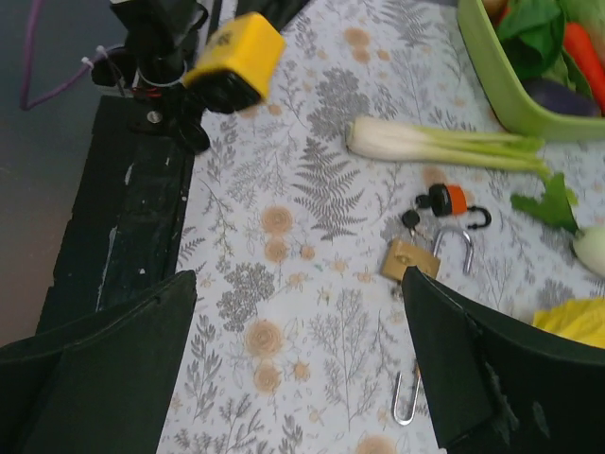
What's the camera's distance to pixel x=169, y=363?
1: 26.0 cm
2: 12.0 cm
2
distance pixel x=42, y=104 and pixel x=568, y=435
1: 61.9 cm
2: 29.2 cm
1
What's the depth to pixel x=42, y=104?
1: 23.5 cm
2: 103.3 cm
3: 49.3 cm
4: 11.2 cm
3
Which is the more distant of pixel x=29, y=224 and pixel x=568, y=435?
1: pixel x=29, y=224
2: pixel x=568, y=435
1
